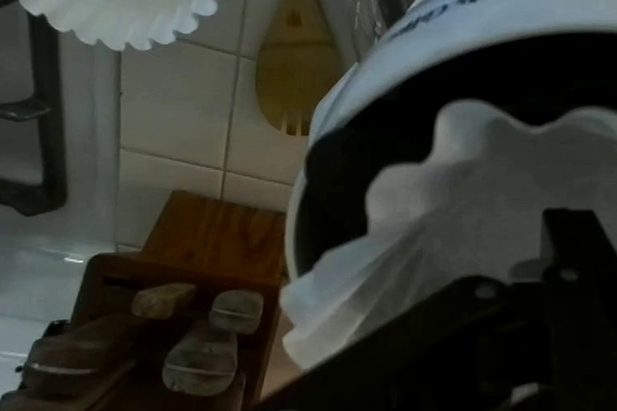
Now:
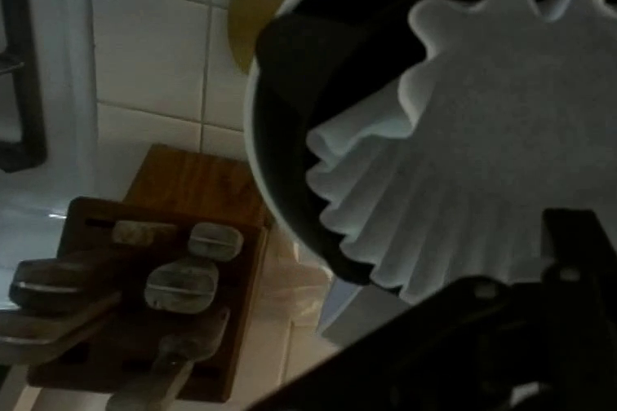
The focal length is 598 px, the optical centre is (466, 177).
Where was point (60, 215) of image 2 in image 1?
[77, 261]
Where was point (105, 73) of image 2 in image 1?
[130, 120]
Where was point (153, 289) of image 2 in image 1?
[172, 370]
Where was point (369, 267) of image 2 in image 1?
hidden
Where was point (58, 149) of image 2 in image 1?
[78, 193]
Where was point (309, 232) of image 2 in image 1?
moved
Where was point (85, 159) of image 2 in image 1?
[104, 203]
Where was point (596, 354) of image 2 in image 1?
on the gripper
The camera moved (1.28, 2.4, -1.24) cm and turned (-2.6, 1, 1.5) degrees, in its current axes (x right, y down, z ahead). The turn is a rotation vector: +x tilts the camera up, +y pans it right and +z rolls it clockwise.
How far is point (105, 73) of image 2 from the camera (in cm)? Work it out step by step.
Same point in image 1: (130, 120)
Lens distortion: small
Without the rotation = (130, 120) rotated by (2.6, -1, -1.5) degrees = (113, 101)
Parallax in y = 101 − 73 = 28 px
Pixels from centre = 101 − 177 = -76 px
Depth = (focal length × move down − pixels from centre × move ahead) / parallax = (598 × 2.4 − (-76) × (-1.24)) / 28 = (1435.2 − 94.24) / 28 = 1340.96 / 28 = 47.9 cm
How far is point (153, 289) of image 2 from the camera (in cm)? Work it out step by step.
Same point in image 1: (172, 370)
Lens distortion: small
Without the rotation = (172, 370) rotated by (2.6, -1, -1.5) degrees = (168, 350)
Parallax in y = 350 − 289 = 61 px
Pixels from centre = 350 − 177 = 173 px
Depth = (focal length × move down − pixels from centre × move ahead) / parallax = (598 × 2.4 − 173 × (-1.24)) / 61 = (1435.2 − (-214.52)) / 61 = 1649.72 / 61 = 27.0 cm
